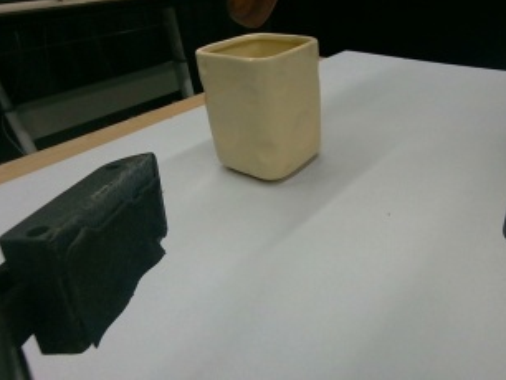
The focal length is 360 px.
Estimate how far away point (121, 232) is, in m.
0.069
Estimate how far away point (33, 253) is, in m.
0.053
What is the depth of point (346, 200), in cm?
29.0
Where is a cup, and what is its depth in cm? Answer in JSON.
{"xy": [260, 103], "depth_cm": 27.2}
